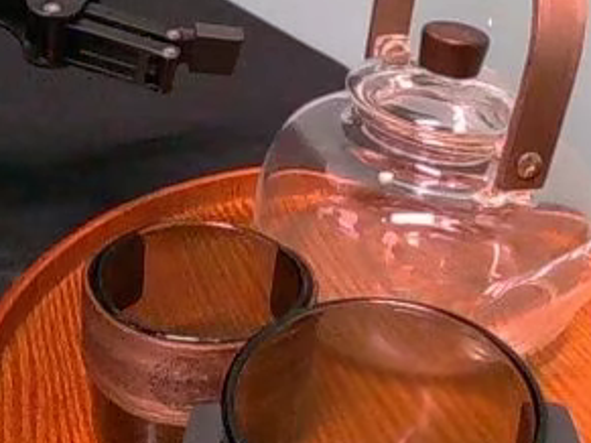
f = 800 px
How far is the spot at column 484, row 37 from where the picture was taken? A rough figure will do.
approximately 0.30m

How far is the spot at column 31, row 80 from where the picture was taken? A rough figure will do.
approximately 0.54m

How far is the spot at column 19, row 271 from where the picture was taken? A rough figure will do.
approximately 0.35m

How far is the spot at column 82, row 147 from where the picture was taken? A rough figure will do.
approximately 0.46m

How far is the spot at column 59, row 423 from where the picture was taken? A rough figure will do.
approximately 0.27m

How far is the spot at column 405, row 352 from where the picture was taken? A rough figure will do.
approximately 0.20m

